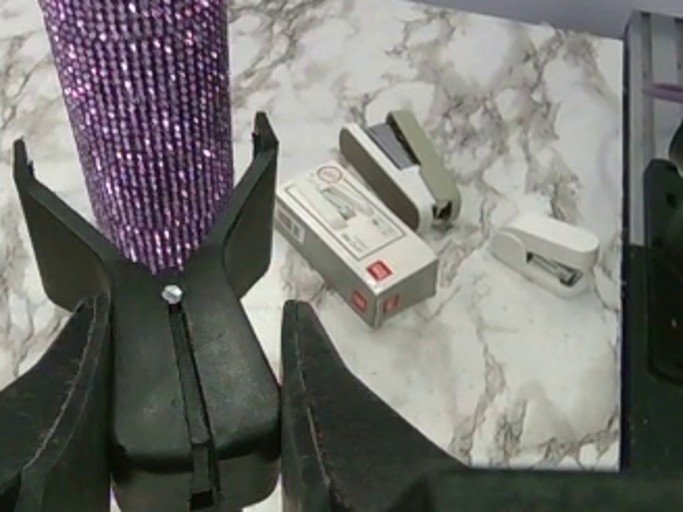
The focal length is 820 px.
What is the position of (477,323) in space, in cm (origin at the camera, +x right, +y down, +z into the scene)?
(8.6, 4.3, 54.1)

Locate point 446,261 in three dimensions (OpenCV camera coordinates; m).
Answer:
(0.070, 0.003, 0.573)

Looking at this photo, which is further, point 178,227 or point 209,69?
point 178,227

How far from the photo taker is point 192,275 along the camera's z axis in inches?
5.58

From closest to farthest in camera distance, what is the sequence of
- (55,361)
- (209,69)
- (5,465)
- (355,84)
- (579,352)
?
(5,465) < (55,361) < (209,69) < (579,352) < (355,84)

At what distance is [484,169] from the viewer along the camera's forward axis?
63.7 cm

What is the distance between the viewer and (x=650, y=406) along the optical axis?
0.511m

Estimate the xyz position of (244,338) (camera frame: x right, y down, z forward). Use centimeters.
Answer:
(-1.6, 1.3, 13.2)

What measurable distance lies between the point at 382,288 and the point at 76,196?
23.4cm

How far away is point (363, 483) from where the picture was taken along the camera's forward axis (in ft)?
0.239

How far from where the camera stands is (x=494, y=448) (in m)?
0.485

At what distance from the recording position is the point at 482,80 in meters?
0.709

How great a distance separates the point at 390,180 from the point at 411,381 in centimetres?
15.0

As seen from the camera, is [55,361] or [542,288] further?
[542,288]

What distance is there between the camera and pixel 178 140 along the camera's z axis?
0.178m

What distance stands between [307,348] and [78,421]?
0.124 feet

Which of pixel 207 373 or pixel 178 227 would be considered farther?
pixel 178 227

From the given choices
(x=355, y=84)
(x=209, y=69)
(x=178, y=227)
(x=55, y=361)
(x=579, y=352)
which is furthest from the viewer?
(x=355, y=84)

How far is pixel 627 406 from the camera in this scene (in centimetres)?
51.1

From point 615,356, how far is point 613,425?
0.163 feet

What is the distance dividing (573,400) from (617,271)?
4.51 inches

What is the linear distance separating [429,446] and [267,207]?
92 millimetres

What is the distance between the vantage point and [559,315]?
55.2 cm
